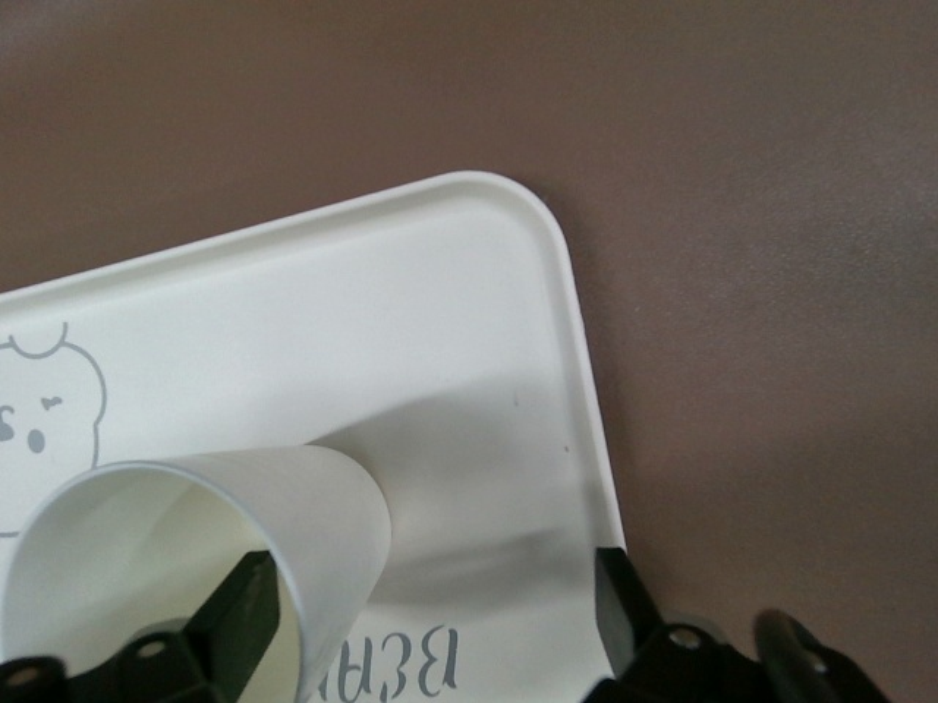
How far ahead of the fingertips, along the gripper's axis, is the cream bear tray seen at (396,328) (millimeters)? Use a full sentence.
The axial distance from the jaws to the cream bear tray seen at (396,328) is 28 millimeters.
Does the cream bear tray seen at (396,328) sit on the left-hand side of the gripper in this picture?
yes
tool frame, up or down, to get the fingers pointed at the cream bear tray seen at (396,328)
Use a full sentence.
In the tool frame, the vertical direction toward the cream bear tray seen at (396,328) is up.
